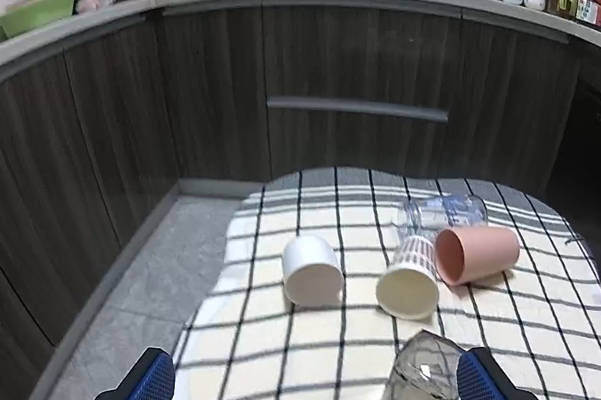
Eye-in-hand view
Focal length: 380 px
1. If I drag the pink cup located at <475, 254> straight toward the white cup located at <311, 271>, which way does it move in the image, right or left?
left
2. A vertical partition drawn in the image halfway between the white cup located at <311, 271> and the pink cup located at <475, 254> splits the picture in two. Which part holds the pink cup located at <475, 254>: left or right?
right
